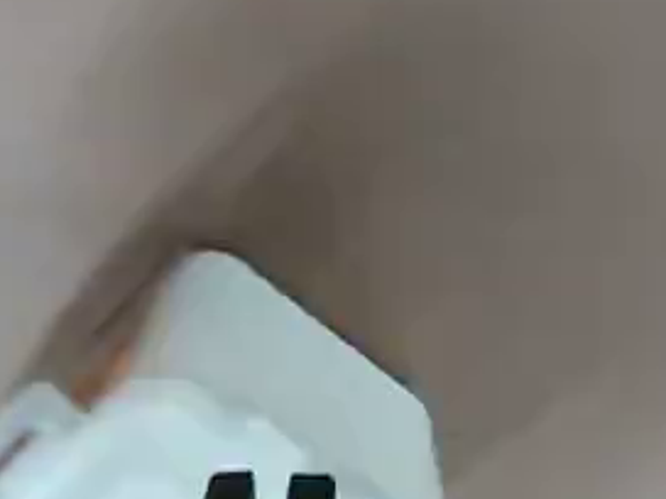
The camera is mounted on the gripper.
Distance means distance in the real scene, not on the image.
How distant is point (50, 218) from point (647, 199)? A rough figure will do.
~10 in.
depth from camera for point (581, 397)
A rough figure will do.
~17 in.
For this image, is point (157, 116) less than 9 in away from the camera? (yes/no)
No.
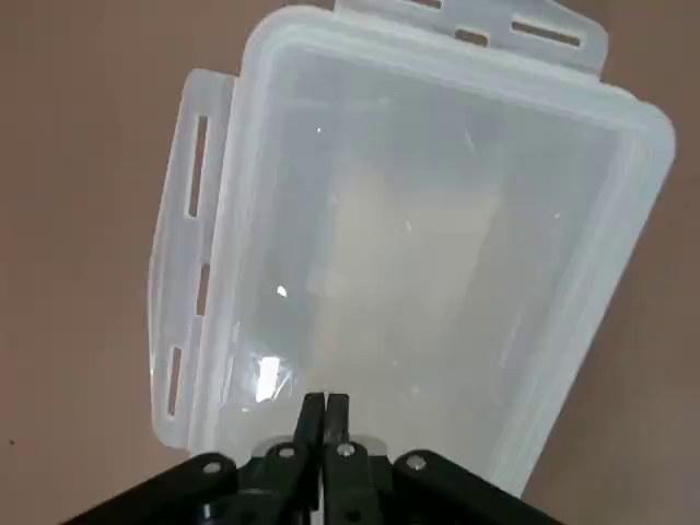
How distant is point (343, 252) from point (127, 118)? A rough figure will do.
~6 in.
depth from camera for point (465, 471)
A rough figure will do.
~4 in.
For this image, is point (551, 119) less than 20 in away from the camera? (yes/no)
Yes.
